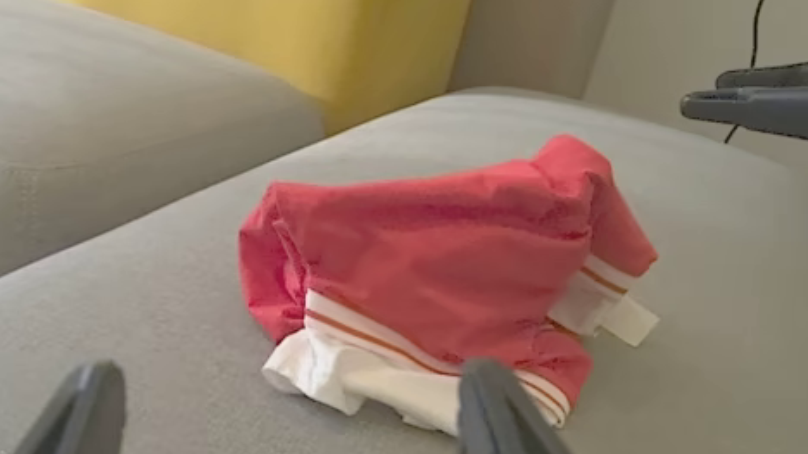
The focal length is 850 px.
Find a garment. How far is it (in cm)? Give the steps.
Pixel: (422, 273)
Opposite edges: (265, 329), (650, 265)
Size in pixels = sqrt((650 - 265)^2 + (329 - 265)^2) = 390 px
Real size ≈ 20.8 cm
Distance from the camera = focal length * real size / size in pixels = 850 * 20.8 / 390 = 45.3 cm
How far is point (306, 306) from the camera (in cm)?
44.0
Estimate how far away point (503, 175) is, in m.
0.42
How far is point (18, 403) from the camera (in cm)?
42.5
